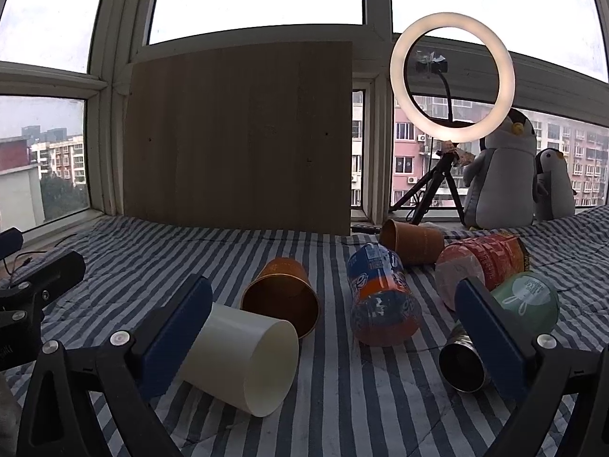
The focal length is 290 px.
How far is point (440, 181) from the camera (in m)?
0.555
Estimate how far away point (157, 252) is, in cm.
41.9
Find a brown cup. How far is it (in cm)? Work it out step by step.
Location: (418, 245)
Endpoints: (407, 265), (414, 225)
Apparent size = √((414 − 407)² + (265 − 225)²) = 41 px
Real size ≈ 5.7 cm
Distance from the camera = focal length × real size ÷ apparent size = 290 × 5.7 ÷ 41 = 40.3 cm
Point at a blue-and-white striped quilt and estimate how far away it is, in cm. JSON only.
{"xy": [360, 411], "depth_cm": 16.4}
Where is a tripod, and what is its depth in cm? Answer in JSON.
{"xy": [442, 170], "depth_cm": 56.0}
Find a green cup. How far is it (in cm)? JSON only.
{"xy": [526, 294], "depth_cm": 18.9}
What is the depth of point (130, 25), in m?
0.557
